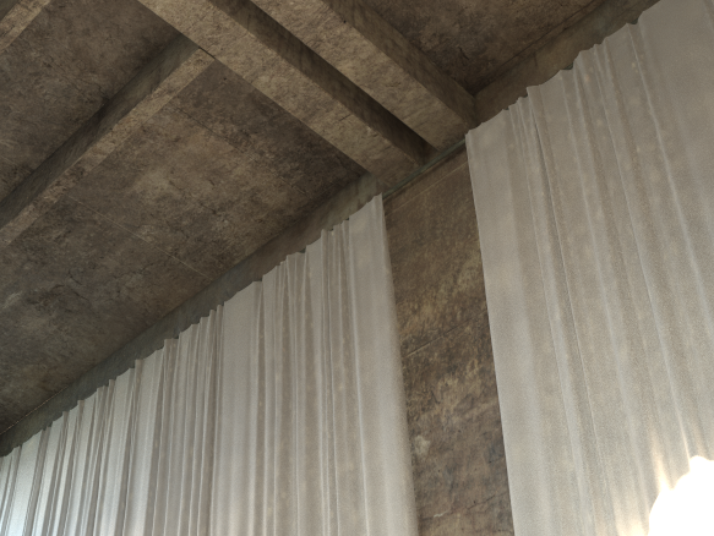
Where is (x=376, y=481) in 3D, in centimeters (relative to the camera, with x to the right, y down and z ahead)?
(17, 181, 905)

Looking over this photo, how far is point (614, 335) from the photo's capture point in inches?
312

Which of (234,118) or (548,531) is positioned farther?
(234,118)

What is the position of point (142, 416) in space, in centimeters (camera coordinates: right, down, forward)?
(-250, 173, 1240)

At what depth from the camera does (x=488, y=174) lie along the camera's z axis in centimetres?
992

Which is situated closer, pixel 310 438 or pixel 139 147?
pixel 310 438

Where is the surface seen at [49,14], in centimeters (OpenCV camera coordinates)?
(-285, -235, 1007)

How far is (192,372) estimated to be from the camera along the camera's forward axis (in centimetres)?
1200

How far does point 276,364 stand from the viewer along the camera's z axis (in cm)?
1088

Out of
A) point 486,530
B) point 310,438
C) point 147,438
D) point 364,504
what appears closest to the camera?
point 486,530

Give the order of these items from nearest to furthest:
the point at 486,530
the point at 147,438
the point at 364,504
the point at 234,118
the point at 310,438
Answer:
the point at 486,530 → the point at 364,504 → the point at 310,438 → the point at 234,118 → the point at 147,438

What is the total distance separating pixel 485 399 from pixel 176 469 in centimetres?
405

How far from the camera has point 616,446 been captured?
7.49m

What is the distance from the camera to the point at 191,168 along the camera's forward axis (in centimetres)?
1161

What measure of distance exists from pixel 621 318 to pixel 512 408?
109cm

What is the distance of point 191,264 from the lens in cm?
1279

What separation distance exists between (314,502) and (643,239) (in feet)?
12.1

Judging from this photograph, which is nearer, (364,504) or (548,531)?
(548,531)

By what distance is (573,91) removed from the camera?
965 centimetres

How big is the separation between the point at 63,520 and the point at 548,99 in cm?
746

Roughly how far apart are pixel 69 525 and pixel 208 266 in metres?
3.48

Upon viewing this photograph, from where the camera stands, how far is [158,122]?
11.1 metres

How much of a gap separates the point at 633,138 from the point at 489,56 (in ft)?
7.37
